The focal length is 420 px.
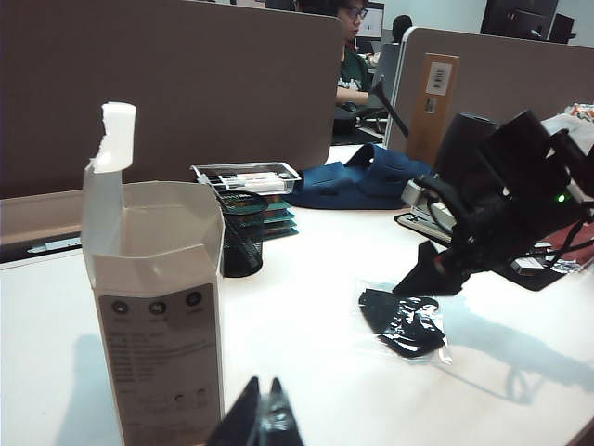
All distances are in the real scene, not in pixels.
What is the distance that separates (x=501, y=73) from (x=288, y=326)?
1113 millimetres

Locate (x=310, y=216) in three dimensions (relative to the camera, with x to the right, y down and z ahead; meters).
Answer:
(0.010, -0.016, 0.799)

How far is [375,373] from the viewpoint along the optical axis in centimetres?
44.7

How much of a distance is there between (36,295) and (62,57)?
0.35 metres

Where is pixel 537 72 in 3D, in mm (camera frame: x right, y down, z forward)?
(750, -487, 1364)

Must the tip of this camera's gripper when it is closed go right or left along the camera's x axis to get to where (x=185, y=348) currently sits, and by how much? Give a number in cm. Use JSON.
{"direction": "left", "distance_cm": 7.5}

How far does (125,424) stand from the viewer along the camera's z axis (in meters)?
0.32

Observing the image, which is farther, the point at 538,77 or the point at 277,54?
the point at 538,77

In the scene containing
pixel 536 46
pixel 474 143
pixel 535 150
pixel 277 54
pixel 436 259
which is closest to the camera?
pixel 535 150

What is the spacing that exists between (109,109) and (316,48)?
639 millimetres

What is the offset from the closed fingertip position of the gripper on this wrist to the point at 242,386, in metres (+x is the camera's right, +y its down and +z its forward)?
(-0.052, 0.121, 0.319)

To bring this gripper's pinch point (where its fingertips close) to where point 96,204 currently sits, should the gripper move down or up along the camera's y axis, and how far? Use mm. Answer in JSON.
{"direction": "up", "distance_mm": 50}

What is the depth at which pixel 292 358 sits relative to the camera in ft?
1.49

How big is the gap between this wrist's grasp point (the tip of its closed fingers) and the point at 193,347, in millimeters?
221

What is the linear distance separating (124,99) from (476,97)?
3.168ft

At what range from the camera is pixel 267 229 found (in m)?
0.70

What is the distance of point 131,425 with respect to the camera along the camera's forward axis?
0.32 m

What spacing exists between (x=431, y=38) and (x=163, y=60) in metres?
0.66

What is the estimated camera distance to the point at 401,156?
0.86 m

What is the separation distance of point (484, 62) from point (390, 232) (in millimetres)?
710

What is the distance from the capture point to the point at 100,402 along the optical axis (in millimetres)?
383

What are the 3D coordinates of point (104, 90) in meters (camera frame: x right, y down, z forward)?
(-0.315, -0.210, 0.666)

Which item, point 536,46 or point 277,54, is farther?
point 536,46

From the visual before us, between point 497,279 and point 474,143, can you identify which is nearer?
point 497,279

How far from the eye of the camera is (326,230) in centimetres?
74.5

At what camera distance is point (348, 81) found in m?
2.23

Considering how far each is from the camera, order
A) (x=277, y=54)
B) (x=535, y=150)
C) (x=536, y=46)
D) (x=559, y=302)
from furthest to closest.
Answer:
1. (x=536, y=46)
2. (x=277, y=54)
3. (x=559, y=302)
4. (x=535, y=150)
